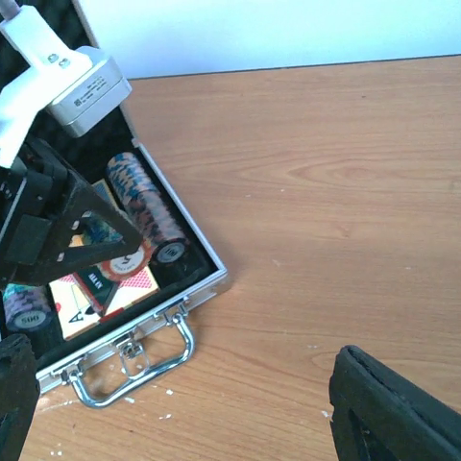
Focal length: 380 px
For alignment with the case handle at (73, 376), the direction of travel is left.
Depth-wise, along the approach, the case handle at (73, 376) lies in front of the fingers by 13.7 centimeters.
